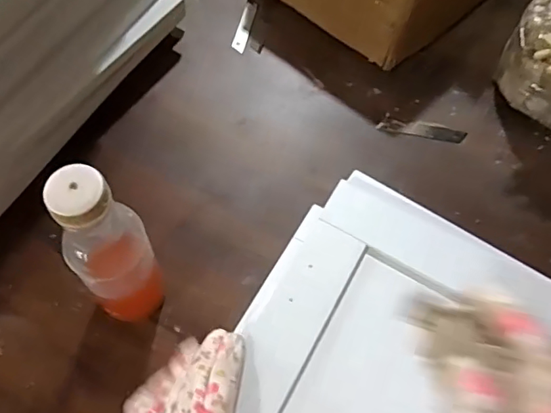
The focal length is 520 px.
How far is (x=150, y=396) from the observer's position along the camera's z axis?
0.36 meters

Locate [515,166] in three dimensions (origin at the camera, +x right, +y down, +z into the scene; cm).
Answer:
(26.3, -4.5, 58.0)

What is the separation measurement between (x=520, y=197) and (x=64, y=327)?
483 millimetres

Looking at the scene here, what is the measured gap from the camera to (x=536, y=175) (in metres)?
0.58

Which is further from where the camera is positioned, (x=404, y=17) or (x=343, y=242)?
(x=404, y=17)

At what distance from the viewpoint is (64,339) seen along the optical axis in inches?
18.90

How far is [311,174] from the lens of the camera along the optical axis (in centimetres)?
57.0

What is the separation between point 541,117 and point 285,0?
33.8 centimetres

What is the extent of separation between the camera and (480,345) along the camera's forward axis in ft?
0.88

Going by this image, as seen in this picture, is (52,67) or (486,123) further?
(486,123)

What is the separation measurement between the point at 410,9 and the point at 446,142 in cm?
15.3

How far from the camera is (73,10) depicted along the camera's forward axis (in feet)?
1.65

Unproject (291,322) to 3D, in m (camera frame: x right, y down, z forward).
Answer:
(0.012, 0.086, 0.389)

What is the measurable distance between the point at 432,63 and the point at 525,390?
479mm

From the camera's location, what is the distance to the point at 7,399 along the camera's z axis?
444 mm

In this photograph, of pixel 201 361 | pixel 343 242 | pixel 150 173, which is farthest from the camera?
pixel 150 173

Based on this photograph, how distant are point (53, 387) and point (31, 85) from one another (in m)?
0.29

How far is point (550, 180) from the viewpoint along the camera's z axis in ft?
1.89

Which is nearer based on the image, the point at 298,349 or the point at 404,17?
the point at 298,349

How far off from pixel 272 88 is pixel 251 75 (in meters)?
0.03

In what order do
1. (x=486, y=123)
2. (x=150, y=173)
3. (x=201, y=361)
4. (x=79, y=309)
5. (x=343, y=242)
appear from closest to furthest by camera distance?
(x=201, y=361), (x=343, y=242), (x=79, y=309), (x=150, y=173), (x=486, y=123)

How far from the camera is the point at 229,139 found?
0.58 meters

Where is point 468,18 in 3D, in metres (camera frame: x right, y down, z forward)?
(0.252, -0.247, 0.678)
